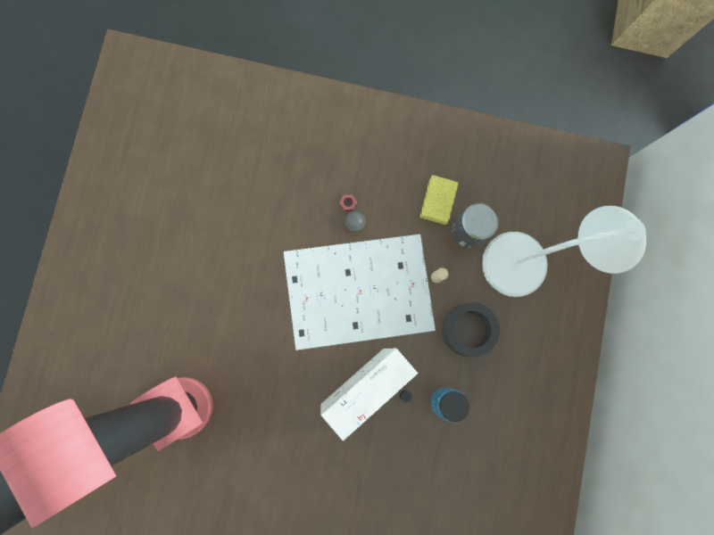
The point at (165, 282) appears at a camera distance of 1.3 m.
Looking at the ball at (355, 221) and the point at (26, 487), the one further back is the ball at (355, 221).
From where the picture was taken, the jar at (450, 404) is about 1.2 m away.
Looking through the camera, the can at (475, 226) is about 1.2 m away.
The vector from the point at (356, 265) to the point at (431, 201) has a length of 0.2 m.
